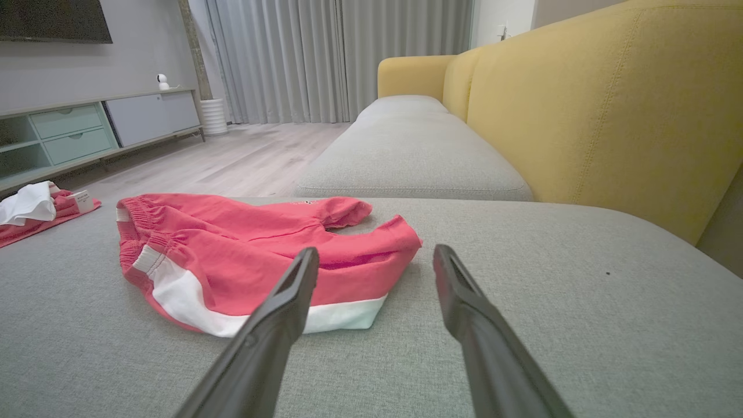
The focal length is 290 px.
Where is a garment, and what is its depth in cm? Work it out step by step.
Position in the image: (210, 247)
Endpoints: (121, 263), (403, 269)
Span in the image = √((403 - 121)² + (269 - 263)²) = 282 px
True span ≈ 26.0 cm
Depth = focal length · true span / span in the image = 290 · 26.0 / 282 = 26.7 cm
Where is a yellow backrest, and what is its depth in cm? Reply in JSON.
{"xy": [607, 93], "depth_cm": 46.9}
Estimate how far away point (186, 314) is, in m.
0.217
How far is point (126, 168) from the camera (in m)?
2.139
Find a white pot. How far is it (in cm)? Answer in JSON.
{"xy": [212, 108], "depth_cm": 300.0}
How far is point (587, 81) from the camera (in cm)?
50.0
